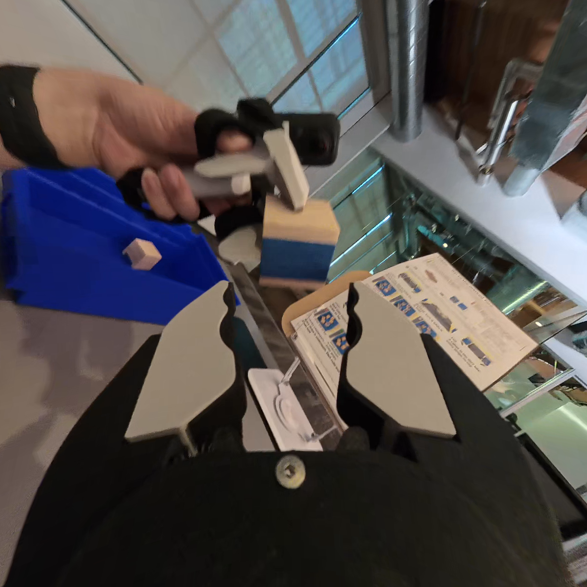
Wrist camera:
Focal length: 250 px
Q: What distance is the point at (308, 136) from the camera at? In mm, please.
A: 240 millimetres.
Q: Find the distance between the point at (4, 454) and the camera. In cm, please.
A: 19.4 centimetres.
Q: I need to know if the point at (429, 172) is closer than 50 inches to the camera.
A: No.
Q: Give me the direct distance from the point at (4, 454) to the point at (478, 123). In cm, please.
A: 400.8 centimetres.
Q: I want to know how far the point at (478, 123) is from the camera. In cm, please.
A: 281.6 centimetres.
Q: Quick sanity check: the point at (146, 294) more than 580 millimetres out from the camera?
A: No.
